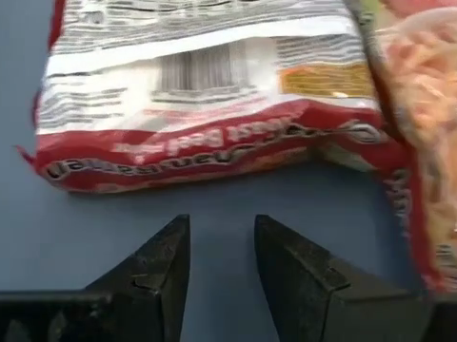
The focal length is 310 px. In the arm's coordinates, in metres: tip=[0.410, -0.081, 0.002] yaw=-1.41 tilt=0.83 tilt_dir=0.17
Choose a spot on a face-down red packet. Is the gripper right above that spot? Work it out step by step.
Face-down red packet: pixel (202, 95)
Where the gripper would land: (223, 229)
Error right in the image ≈ -0.007 m
Error up in the image ≈ 0.033 m
Image right, in the arm's axes = (cos(yaw), sin(yaw)) = (cos(-1.41), sin(-1.41)) = (0.160, -0.987)
Image up, in the arm's axes = (-sin(yaw), cos(yaw)) = (0.987, 0.160)
Move = error right × image right + error up × image up = -0.007 × (0.160, -0.987) + 0.033 × (0.987, 0.160) = (0.031, 0.012) m
Goal = tip + move = (0.410, -0.081) + (0.031, 0.012) = (0.441, -0.069) m
Length of the move = √(0.031² + 0.012²) = 0.033 m
Lined up (within 0.02 m)? 0.033 ≥ 0.02, so no
